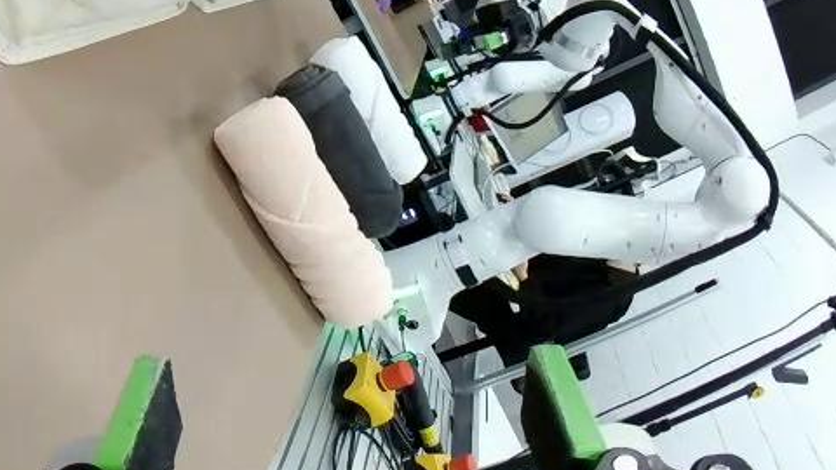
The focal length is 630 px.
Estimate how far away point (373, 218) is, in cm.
70.2
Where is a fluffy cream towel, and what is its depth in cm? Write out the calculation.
Pixel: (298, 204)
Edges: (244, 109), (370, 323)
Size in pixels = √((370 − 244)² + (323 − 109)²) = 248 px
True size ≈ 21.8 cm
Depth = focal length × true size ÷ size in pixels = 630 × 21.8 ÷ 248 = 55.4 cm
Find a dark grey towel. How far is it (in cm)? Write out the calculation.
Pixel: (314, 87)
Edges: (299, 69), (396, 227)
Size in pixels = √((396 − 299)² + (227 − 69)²) = 185 px
True size ≈ 20.6 cm
Depth = focal length × true size ÷ size in pixels = 630 × 20.6 ÷ 185 = 70.2 cm
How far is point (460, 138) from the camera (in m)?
2.522
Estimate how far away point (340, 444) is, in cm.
78.1
